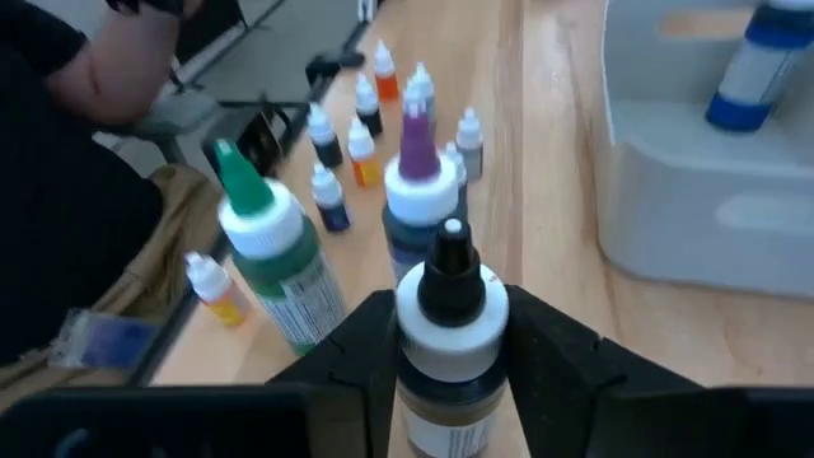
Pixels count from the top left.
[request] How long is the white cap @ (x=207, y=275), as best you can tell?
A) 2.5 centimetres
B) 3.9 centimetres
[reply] A) 2.5 centimetres
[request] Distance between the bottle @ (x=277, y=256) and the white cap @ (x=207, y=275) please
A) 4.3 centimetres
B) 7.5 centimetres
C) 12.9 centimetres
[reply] B) 7.5 centimetres
